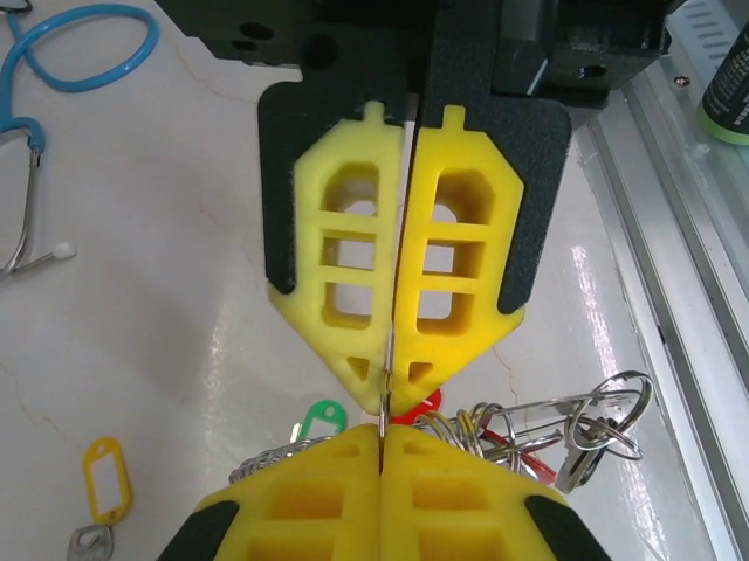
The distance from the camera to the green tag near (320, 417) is 25 cm.
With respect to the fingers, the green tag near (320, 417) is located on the left.
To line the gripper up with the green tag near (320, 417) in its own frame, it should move 3 cm left and 11 cm down.
